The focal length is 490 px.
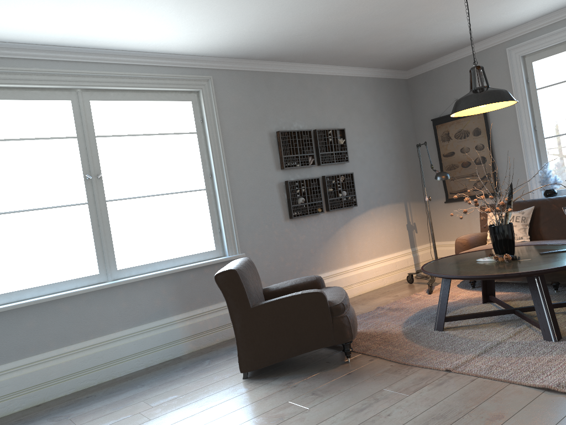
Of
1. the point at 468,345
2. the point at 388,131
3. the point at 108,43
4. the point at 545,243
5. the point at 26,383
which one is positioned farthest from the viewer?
the point at 388,131

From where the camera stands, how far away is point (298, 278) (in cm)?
415

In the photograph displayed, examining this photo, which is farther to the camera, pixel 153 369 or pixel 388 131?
pixel 388 131

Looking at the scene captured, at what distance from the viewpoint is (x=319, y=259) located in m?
5.53

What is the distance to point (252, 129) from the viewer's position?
514 cm

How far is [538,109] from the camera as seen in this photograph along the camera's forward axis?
18.2 feet

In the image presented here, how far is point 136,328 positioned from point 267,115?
2547 mm

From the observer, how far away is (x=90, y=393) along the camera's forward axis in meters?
3.73

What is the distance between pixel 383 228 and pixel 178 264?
9.24 feet

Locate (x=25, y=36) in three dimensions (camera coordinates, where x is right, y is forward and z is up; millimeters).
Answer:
(-1941, 3690, 1297)

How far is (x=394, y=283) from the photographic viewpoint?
6.14 metres

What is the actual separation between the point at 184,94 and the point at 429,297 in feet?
10.3

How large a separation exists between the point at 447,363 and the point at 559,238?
8.25 feet

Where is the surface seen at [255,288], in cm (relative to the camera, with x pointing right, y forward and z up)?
(-21, 370, -59)

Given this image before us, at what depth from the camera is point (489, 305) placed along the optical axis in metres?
4.31

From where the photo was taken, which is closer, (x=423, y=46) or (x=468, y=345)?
(x=468, y=345)

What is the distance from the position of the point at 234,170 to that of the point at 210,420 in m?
2.65

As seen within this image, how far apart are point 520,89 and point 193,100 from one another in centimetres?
370

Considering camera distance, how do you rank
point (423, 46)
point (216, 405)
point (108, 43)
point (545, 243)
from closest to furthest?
1. point (216, 405)
2. point (108, 43)
3. point (545, 243)
4. point (423, 46)

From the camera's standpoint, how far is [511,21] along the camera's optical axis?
5253 mm

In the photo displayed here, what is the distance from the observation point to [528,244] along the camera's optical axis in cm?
431

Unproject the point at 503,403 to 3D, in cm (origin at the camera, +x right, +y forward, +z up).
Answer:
(111, 248, -98)
